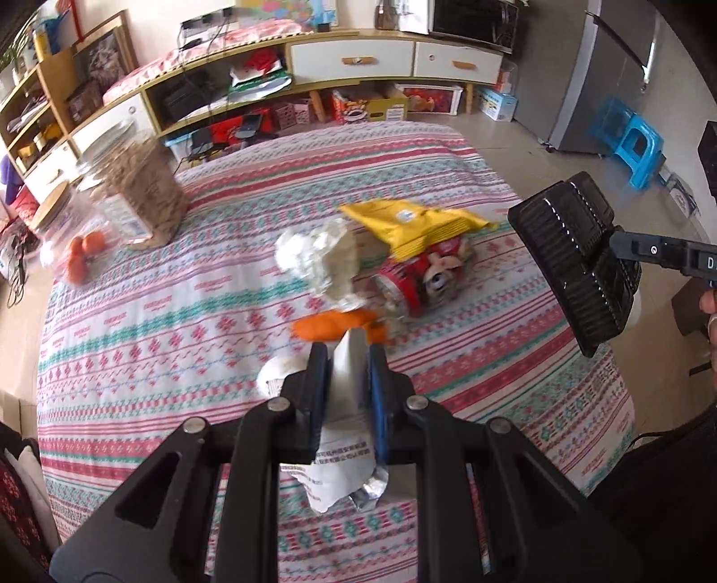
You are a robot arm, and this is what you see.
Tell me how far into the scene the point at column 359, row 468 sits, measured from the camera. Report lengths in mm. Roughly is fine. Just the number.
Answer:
82
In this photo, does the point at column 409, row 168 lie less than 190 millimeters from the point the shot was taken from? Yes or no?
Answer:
no
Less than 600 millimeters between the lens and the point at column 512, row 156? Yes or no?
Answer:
no
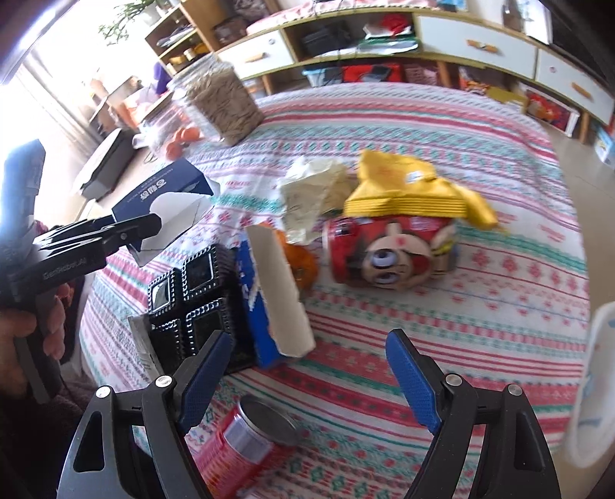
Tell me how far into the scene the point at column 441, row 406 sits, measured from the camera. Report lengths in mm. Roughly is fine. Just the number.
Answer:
60
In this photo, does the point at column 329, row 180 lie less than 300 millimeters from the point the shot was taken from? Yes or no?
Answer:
yes
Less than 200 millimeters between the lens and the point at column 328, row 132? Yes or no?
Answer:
no
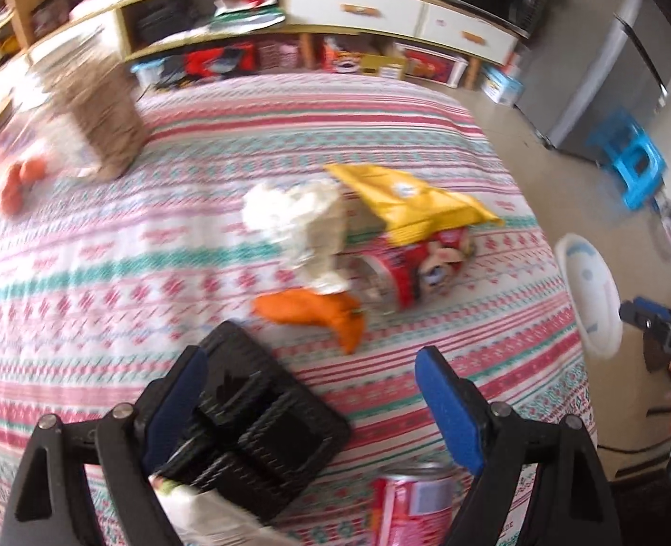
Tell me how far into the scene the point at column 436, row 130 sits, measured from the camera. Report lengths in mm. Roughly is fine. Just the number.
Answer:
324
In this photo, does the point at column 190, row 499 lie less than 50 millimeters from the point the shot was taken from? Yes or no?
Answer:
no
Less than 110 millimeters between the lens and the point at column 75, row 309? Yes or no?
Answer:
no
